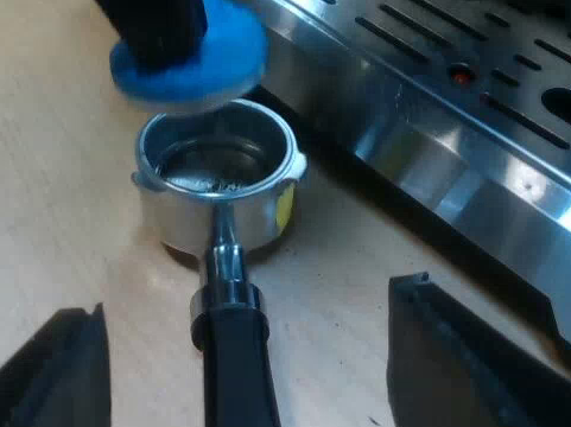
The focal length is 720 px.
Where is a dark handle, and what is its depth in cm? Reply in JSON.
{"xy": [242, 425], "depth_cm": 20.8}
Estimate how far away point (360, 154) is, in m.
0.29
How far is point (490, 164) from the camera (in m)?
0.25
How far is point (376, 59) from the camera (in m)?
0.28
